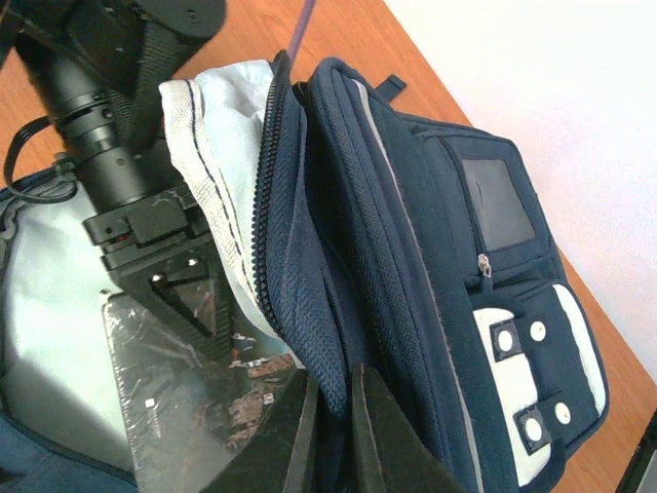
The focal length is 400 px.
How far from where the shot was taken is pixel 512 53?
48.6 cm

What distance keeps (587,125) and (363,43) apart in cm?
29.4

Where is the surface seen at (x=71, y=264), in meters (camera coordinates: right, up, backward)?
(-0.175, -0.013, -0.270)

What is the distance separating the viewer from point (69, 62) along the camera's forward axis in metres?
0.194

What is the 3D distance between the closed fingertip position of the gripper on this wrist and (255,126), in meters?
0.074

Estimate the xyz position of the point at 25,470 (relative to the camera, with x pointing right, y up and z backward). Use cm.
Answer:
(-17.2, -12.7, -22.6)

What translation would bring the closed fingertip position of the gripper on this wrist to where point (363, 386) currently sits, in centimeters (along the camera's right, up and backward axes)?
(0.6, 0.5, 1.5)

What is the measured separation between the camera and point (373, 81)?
1.692 feet

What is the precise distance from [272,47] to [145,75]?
32.8 cm

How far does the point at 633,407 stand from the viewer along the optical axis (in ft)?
1.672

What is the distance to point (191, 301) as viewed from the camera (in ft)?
0.723

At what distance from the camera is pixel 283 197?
0.324ft

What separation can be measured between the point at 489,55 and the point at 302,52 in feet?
0.782

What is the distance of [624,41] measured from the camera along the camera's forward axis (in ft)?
1.319

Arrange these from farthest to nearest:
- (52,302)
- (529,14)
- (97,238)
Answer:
(529,14) → (52,302) → (97,238)

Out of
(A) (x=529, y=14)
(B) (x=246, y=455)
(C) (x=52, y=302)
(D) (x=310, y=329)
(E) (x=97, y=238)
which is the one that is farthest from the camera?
(A) (x=529, y=14)

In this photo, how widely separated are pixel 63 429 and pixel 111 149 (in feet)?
0.564

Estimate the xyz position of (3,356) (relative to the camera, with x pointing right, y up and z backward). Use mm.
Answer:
(-194, -66, -237)

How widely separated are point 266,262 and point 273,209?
14 millimetres

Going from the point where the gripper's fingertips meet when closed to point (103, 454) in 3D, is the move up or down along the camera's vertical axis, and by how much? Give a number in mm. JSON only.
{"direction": "down", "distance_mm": 94}

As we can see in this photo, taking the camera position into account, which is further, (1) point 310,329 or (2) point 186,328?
(2) point 186,328

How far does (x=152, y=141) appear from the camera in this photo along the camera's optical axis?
0.214 m

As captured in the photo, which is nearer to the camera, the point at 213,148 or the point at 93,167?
the point at 213,148

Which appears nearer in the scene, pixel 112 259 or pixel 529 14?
pixel 112 259

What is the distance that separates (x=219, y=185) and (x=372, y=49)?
1.648 feet

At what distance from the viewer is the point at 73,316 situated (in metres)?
0.263

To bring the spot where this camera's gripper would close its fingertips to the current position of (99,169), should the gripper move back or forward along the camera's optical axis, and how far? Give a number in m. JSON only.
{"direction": "forward", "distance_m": 0.113}
